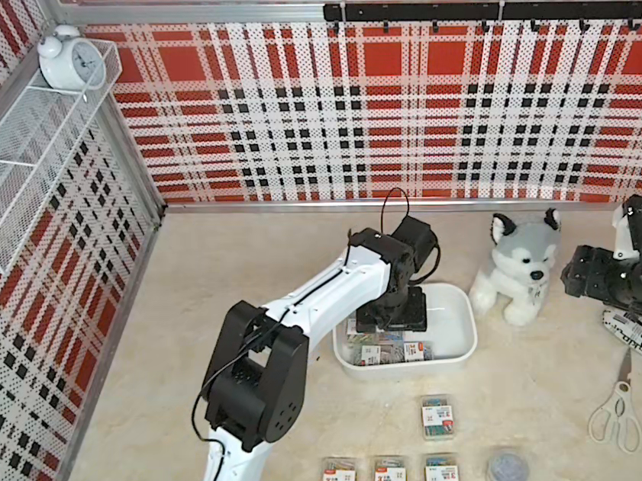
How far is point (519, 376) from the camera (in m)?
0.98
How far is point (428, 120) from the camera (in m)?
1.14
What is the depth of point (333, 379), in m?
0.97
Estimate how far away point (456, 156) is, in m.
1.21
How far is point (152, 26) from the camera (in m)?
0.95
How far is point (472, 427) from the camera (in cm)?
91.7
